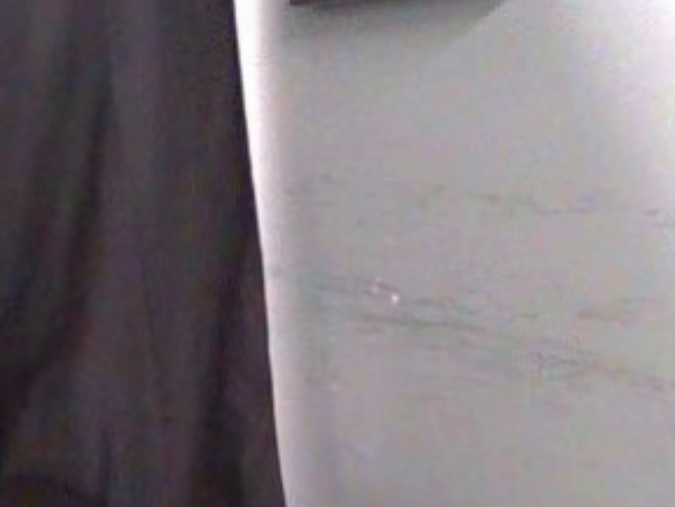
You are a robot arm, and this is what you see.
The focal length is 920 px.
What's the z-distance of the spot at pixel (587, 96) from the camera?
780 millimeters
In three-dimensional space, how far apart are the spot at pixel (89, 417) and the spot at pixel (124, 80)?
361 millimeters
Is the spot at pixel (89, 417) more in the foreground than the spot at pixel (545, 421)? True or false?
False
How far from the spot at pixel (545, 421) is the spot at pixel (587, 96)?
283 millimeters
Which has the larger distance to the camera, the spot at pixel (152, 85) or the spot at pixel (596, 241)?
The spot at pixel (152, 85)
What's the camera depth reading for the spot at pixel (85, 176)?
953 millimeters
